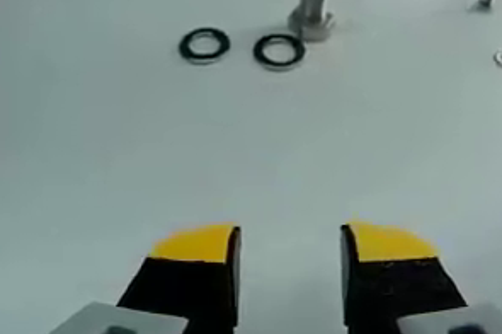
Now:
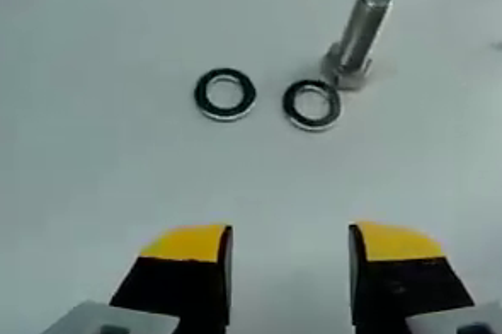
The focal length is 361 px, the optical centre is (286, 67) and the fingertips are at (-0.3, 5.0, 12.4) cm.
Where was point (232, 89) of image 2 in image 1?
[211, 41]
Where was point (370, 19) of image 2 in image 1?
out of view
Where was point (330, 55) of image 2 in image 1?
[296, 12]
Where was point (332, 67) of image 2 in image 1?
[298, 22]
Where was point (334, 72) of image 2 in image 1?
[299, 26]
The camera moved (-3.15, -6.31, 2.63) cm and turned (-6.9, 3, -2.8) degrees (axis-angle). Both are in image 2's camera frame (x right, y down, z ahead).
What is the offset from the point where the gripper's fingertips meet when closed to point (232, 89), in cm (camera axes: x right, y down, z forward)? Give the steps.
Match in image 1: (211, 41)
Lens distortion: small
Without the rotation = (211, 41) rotated by (6.9, -3, 2.8) degrees = (192, -8)
Parallax in y = -8 - 89 = -97 px
Pixels from centre = -8 - 67 = -75 px
Depth = (focal length * move down - pixels from centre * move ahead) / parallax = (361 * (-6.31) - (-75) * 2.63) / (-97) = (-2277.91 - (-197.25)) / (-97) = -2080.66 / (-97) = 21.5 cm
Right of the camera = (x - centre x) * depth / focal length = (232 - 286) * 21.5 / 361 = -3.2 cm
Down from the camera = (y - centre y) * depth / focal length = (89 - 67) * 21.5 / 361 = 1.3 cm
Offset = (right, down, depth) - fingertips = (-3.2, 1.3, 21.5) - (-0.3, 5.0, 12.4) = (-2.9, -3.7, 9.1) cm
Between the fingers? no
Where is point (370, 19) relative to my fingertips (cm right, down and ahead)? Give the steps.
Match in image 1: out of view, so can't triangulate
Depth ~ 19.1 cm
Right of the camera ~ 4.6 cm
Down from the camera ~ -2.6 cm
Offset = (right, down, depth) - fingertips = (4.6, -2.6, 19.1) - (-0.3, 5.0, 12.4) = (4.9, -7.6, 6.7) cm
Between the fingers? no
